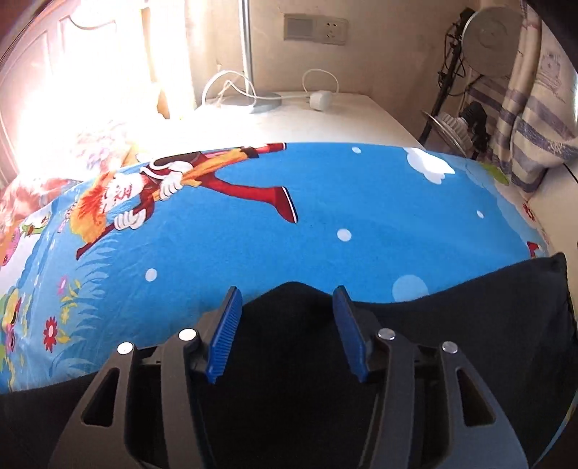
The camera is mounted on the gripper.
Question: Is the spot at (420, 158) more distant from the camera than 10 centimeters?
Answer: yep

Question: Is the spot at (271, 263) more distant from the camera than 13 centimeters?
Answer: yep

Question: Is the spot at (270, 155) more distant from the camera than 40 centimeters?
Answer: nope

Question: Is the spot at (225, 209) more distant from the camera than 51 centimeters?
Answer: nope

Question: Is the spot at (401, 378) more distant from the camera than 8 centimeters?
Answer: nope

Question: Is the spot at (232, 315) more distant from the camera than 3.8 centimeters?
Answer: yep

